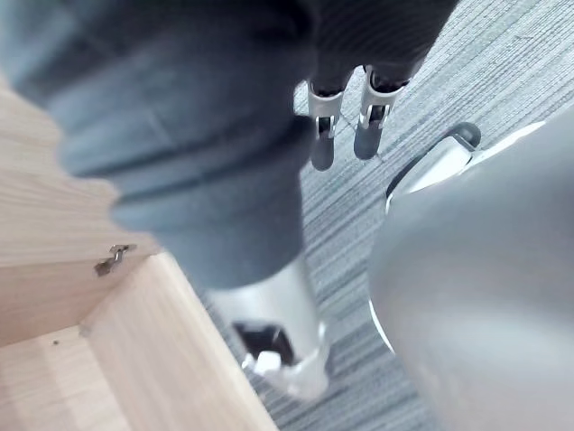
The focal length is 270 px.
**Question:** Where along the depth axis is the surface at column 480, row 335, counting from the camera (metres)? Round it.
**Answer:** 0.13 meters.

**Question:** Give the depth of the surface at column 195, row 94 relative to the camera. I need it in metres. Round it.
**Answer:** 0.05 meters.

**Question:** If you measured straight from the surface at column 245, row 265 to the surface at column 504, row 397 with a ruler, what would you get (metres)? Round it.
**Answer:** 0.13 meters.

